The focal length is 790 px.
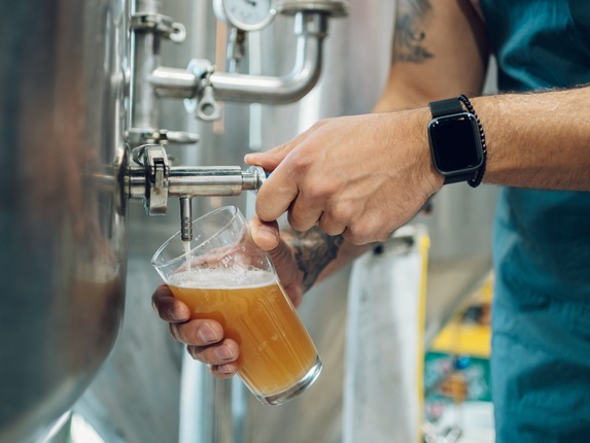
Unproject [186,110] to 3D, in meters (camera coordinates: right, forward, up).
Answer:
(-0.15, 1.10, 0.15)

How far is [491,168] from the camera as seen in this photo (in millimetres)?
669

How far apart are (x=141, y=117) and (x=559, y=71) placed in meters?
0.49

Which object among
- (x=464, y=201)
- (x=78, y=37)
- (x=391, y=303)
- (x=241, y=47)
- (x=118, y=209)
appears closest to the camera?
(x=78, y=37)

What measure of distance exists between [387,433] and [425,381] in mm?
1334

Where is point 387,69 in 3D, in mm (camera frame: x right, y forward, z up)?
(146, 1245, 239)

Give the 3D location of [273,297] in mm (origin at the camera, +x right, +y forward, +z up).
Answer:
(-18, 648, -62)

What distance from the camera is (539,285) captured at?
863 millimetres

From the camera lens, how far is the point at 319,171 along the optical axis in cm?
62

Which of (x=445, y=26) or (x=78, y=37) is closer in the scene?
(x=78, y=37)

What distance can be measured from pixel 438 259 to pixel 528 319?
2.15 feet

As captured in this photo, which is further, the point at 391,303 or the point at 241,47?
the point at 391,303

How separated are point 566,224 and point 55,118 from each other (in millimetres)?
563

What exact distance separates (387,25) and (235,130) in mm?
311

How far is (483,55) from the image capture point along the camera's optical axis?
1.01 metres

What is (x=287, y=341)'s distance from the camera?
26.3 inches

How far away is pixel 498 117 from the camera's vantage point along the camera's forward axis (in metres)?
0.67

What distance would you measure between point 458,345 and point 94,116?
2.37m

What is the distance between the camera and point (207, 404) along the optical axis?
1.10 m

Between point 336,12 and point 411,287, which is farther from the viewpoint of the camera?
point 411,287

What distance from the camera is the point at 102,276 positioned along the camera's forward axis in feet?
1.74

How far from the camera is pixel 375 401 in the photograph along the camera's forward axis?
4.14 feet

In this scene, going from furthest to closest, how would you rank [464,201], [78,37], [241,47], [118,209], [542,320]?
[464,201], [241,47], [542,320], [118,209], [78,37]
